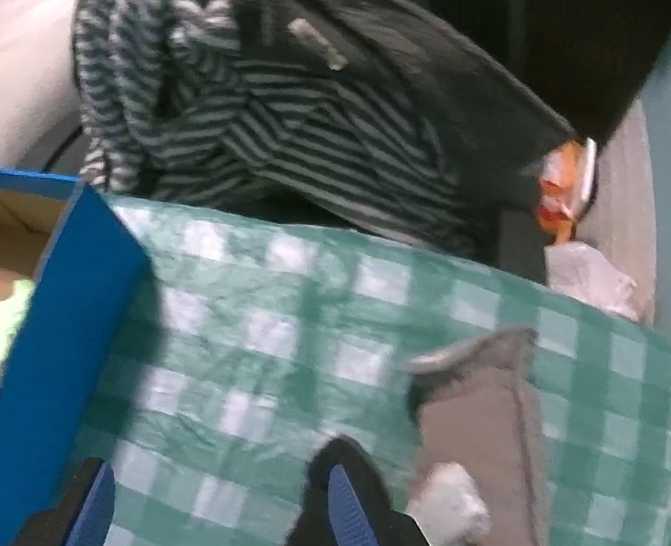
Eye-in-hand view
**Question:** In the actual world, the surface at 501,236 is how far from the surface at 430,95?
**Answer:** 14.7 cm

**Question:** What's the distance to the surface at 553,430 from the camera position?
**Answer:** 30.3 cm

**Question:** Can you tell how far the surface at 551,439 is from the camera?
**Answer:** 30.0 cm

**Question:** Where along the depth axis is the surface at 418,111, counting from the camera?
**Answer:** 45.2 cm

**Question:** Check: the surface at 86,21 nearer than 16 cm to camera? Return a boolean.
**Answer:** false

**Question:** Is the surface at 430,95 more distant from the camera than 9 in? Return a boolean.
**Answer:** true

